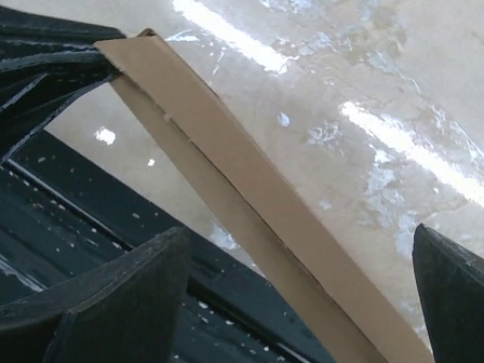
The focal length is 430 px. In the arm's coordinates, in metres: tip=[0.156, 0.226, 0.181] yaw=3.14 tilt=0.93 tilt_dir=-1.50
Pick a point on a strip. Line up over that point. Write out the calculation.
Strip: pixel (261, 206)
Spot straight below the gripper: (323, 220)
Offset right in the picture ~ -0.019 m
Offset up in the picture ~ 0.010 m
Picture right, in the arm's axes = (cos(yaw), sin(yaw)) = (cos(3.14), sin(3.14)) = (-1.000, 0.002)
Picture up, in the arm's axes = (-sin(yaw), cos(yaw)) = (-0.002, -1.000)
Move = offset right * picture right + offset up * picture up = -0.019 * (-1.000, 0.002) + 0.010 * (-0.002, -1.000) = (0.019, -0.010) m
Target = tip + move = (0.156, 0.226) + (0.019, -0.010) = (0.175, 0.216) m
Distance to move = sqrt(0.019**2 + (-0.010)**2) = 0.021 m
Lined up already (within 0.02 m)? 0.021 >= 0.02, so no
